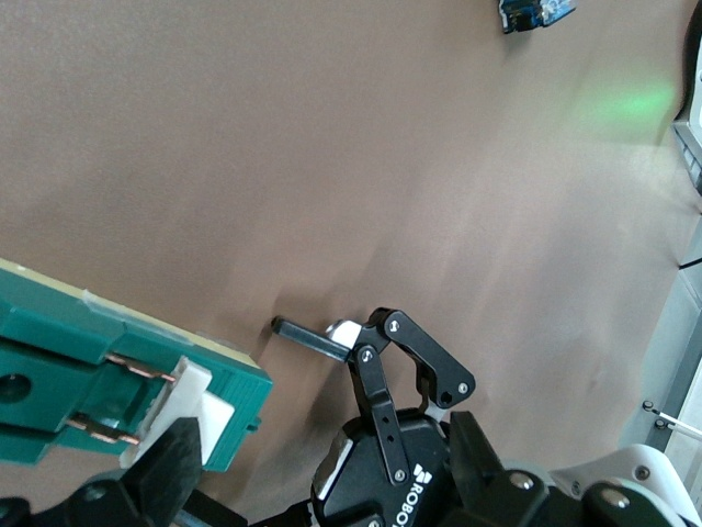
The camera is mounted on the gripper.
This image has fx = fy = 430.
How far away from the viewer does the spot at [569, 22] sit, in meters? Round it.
0.30 meters or so.
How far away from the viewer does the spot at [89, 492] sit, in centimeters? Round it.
Somewhere near 10 centimeters.
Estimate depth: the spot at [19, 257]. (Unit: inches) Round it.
Estimated at 6 inches.
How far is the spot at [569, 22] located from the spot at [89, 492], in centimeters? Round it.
My estimate is 38 centimeters.
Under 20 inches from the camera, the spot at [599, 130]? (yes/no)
Yes
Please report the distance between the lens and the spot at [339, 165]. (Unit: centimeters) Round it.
Maybe 21 centimeters.
